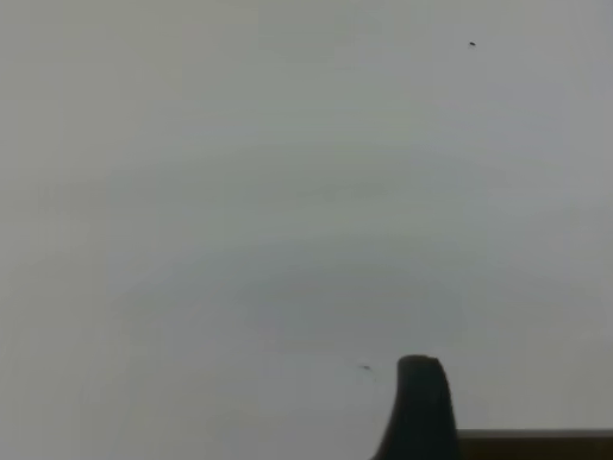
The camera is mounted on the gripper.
The camera is separated from the point at column 492, row 281 by 41.9 centimeters.
Along the camera's viewing axis, the point at column 0, row 350 is 40.5 centimeters out.
The vector from the point at column 112, row 243 to the point at column 604, row 184 has a length of 30.2 centimeters.
The segment joining the point at column 0, row 350 and the point at column 329, row 149 has a length of 22.4 centimeters.
Along the camera's viewing axis, the point at column 604, row 184 is 44.8 centimeters out.
From the point at column 264, row 32 to the point at column 492, row 281 it is 23.6 centimeters.
By my estimate, the point at column 264, row 32 is 51.4 centimeters from the camera.
